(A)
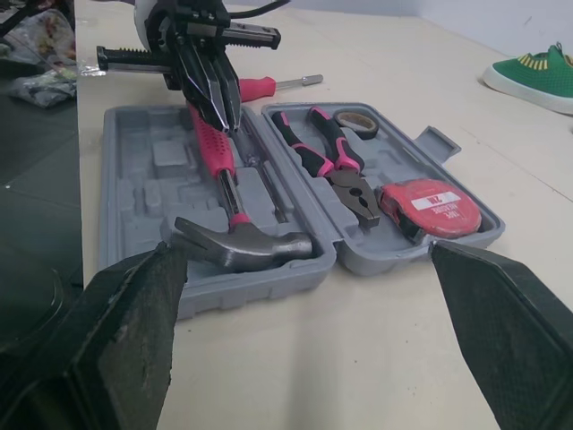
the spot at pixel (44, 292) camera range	15.4 inches
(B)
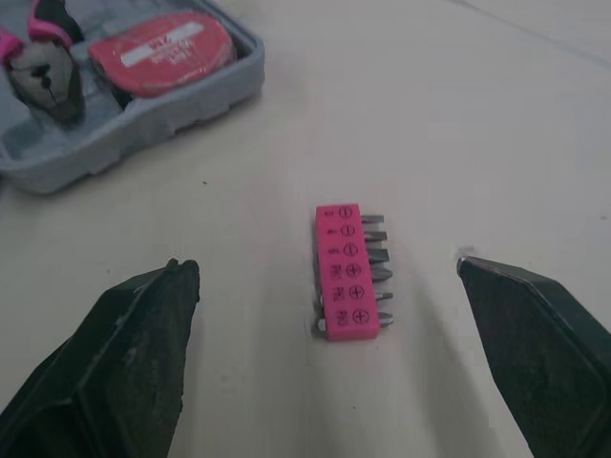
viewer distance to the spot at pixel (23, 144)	6.1 inches
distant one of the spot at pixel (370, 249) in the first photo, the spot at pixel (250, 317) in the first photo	the spot at pixel (370, 249) in the first photo
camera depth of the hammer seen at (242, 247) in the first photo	7.3 inches
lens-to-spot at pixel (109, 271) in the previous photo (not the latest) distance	2.8 inches
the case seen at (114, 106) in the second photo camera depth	6.8 inches
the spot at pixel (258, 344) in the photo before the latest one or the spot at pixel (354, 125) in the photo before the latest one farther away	the spot at pixel (354, 125) in the photo before the latest one
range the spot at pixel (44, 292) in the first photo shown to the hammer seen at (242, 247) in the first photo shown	13.1 inches
